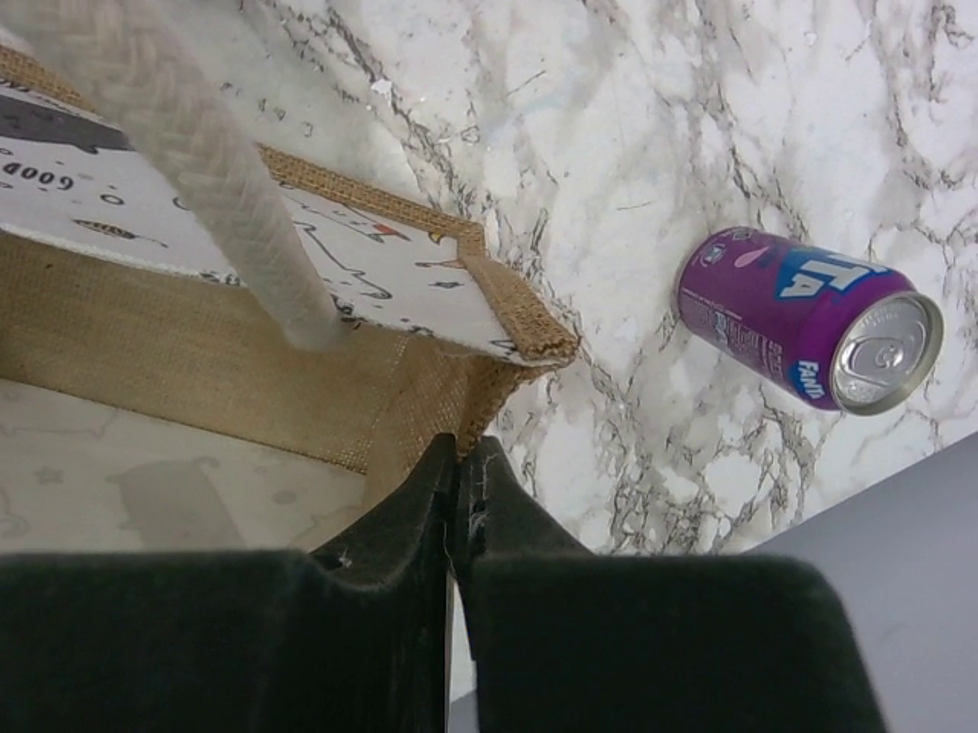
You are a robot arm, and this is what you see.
Does the tan bag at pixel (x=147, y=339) appear on the left or right relative to the tool tip?
Options: right | left
-> left
Looking at this frame, should the TCP go left to align with the can?
Options: No | Yes
-> No
Tell me the along-axis distance from the gripper's tips to the can.
Options: 17 cm | 24 cm | 12 cm | 8 cm
-> 8 cm
